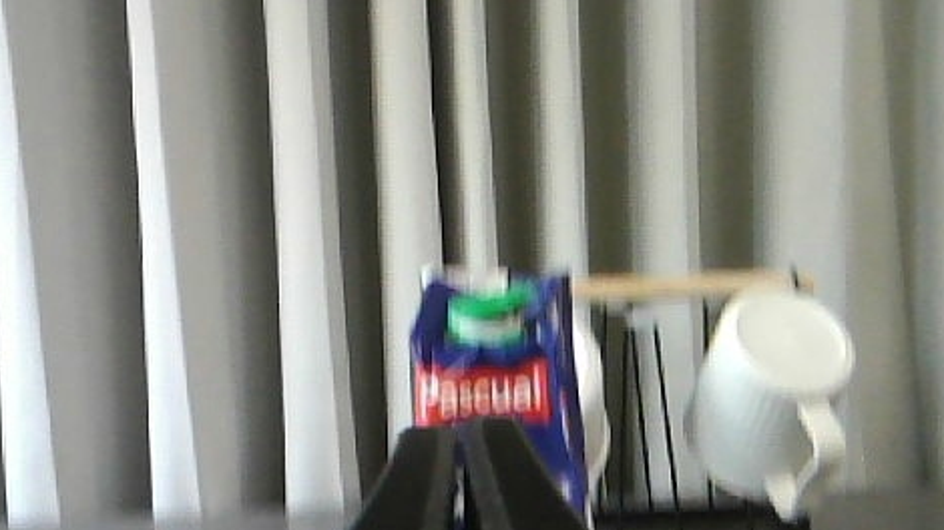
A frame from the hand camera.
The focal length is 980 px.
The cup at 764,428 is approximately 8.2 cm in width.
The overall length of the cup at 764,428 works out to 12.5 cm.
